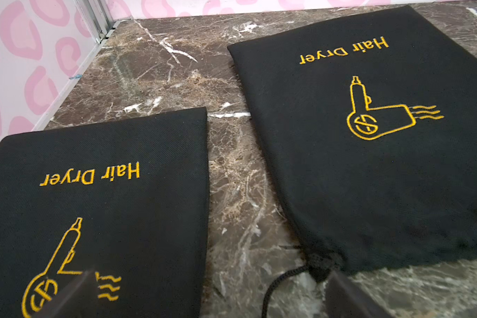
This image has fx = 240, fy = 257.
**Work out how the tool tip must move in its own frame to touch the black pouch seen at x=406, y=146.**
15 centimeters to the right, 1 centimeter up, 10 centimeters forward

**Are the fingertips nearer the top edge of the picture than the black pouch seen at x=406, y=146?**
no

